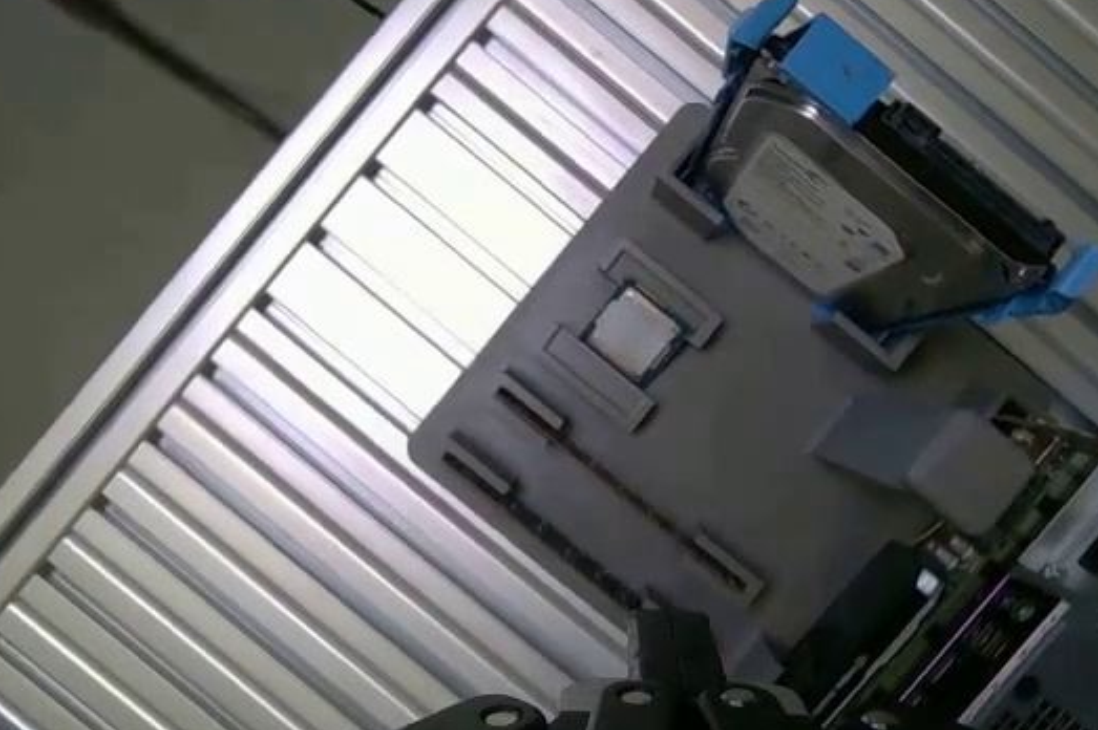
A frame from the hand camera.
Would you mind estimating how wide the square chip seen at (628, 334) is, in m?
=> 0.034 meters.
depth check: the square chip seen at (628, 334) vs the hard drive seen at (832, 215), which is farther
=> The square chip.
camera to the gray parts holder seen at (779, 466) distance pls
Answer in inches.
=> 14.6 inches.
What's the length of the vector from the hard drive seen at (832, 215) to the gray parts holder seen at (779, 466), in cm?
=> 13.4 centimeters.
